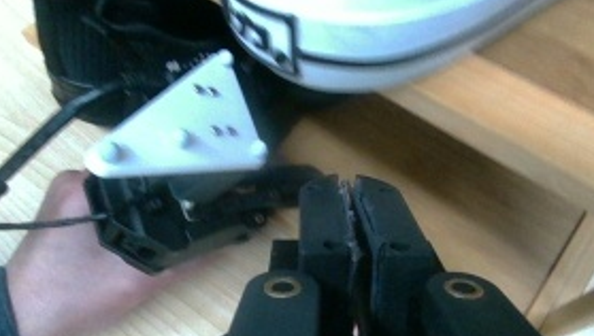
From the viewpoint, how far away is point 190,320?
0.920 feet

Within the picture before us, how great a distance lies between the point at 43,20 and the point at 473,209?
0.29 m

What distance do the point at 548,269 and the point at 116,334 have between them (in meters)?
0.27

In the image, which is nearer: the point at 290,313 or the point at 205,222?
the point at 290,313

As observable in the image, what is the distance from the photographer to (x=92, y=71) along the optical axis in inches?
12.11

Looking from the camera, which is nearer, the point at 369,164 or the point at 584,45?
the point at 584,45

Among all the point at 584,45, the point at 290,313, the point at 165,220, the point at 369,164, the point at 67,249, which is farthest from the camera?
the point at 369,164

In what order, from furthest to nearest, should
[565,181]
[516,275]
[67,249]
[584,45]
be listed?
[516,275] > [67,249] > [584,45] > [565,181]

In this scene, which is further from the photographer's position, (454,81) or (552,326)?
(552,326)

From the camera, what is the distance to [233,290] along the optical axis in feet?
0.95

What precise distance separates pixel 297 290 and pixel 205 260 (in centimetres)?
23.9

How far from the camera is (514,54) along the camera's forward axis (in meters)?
0.13

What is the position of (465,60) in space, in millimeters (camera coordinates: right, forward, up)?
(45, 125, 29)

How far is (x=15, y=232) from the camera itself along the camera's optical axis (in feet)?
1.04

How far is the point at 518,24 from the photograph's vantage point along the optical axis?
0.440ft

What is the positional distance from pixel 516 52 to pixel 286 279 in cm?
9.8

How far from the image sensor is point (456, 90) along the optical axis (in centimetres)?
12.0

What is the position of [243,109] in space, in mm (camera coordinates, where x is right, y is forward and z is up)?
(-23, 201, 25)

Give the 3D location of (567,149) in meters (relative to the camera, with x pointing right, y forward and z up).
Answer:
(0.064, 0.110, 0.004)

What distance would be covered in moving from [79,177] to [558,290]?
28.0 centimetres

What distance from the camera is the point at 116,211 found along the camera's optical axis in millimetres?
204

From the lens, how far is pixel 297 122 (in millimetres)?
348

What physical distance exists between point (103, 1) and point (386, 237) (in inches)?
8.26
